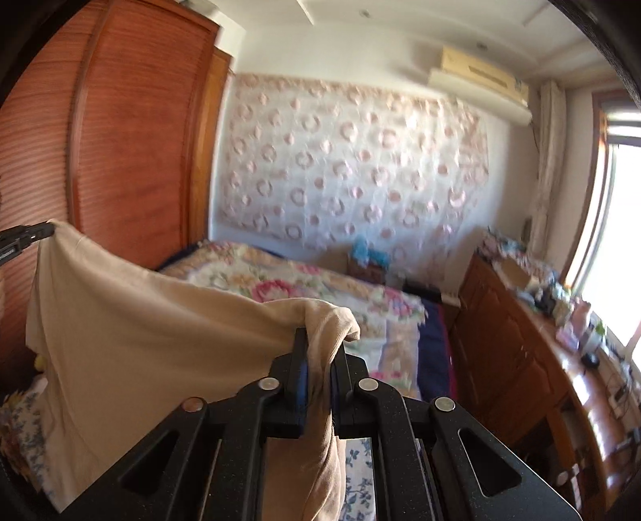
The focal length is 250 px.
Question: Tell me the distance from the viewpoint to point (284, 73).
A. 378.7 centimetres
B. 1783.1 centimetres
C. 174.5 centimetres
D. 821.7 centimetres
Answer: C

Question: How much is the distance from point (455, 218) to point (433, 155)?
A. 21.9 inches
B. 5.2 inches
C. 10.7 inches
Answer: A

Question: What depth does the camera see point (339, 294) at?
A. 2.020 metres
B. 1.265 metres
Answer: B

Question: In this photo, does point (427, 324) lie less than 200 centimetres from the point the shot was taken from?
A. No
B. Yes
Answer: B

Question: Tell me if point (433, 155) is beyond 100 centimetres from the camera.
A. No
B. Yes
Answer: B

